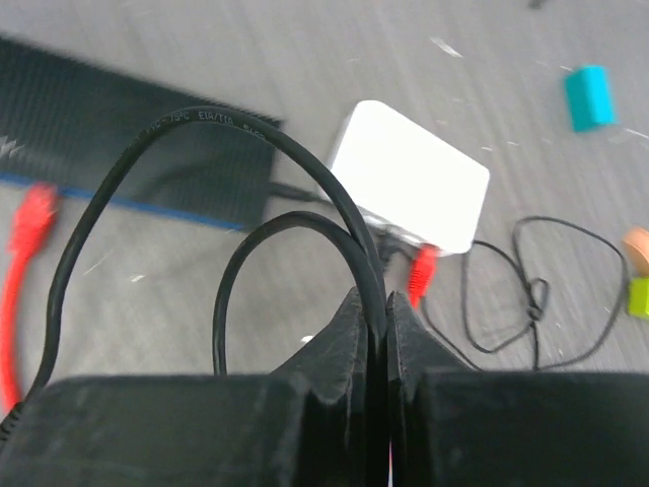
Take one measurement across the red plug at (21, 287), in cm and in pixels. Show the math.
Physical size ≈ 10.6 cm
Edges: (0, 397), (41, 183)
Size in the image = sqrt((41 - 0)^2 + (397 - 183)^2) = 218 px
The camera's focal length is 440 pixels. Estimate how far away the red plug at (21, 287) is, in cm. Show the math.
Distance = focal length * physical size / size in the image = 440 * 10.6 / 218 = 21.4 cm
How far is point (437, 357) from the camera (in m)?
0.088
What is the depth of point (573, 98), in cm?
37.7
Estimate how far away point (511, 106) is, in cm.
35.9
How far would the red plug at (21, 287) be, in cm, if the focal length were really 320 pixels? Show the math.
Distance = focal length * physical size / size in the image = 320 * 10.6 / 218 = 15.6 cm
